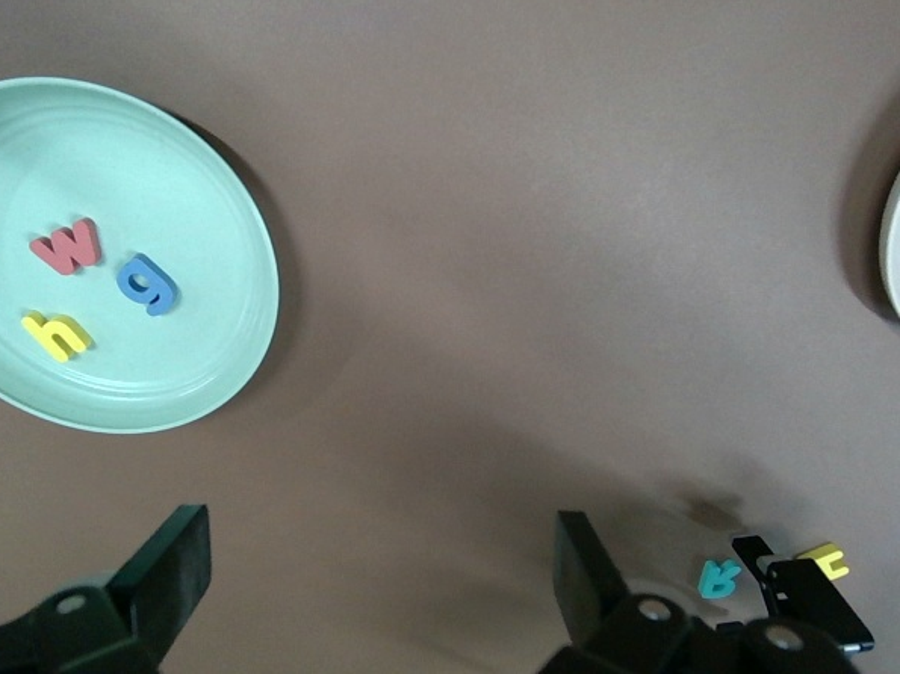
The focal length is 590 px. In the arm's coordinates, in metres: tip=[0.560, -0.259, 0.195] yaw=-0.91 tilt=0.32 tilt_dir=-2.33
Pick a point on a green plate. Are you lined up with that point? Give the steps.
Green plate: pixel (204, 191)
Spot straight below the gripper: (384, 291)
Error right in the picture ≈ -0.094 m
Error up in the picture ≈ 0.064 m
Picture right, in the arm's axes = (cos(yaw), sin(yaw)) = (cos(-0.91), sin(-0.91)) = (0.614, -0.790)
Picture up, in the arm's axes = (-sin(yaw), cos(yaw)) = (0.790, 0.614)
Move = error right × picture right + error up × picture up = -0.094 × (0.614, -0.790) + 0.064 × (0.790, 0.614) = (-0.007, 0.114) m
Target = tip + move = (0.560, -0.259) + (-0.007, 0.114) = (0.553, -0.145) m
Distance to move = √((-0.007)² + 0.114²) = 0.114 m
Lined up (within 0.02 m)? 0.114 ≥ 0.02, so no
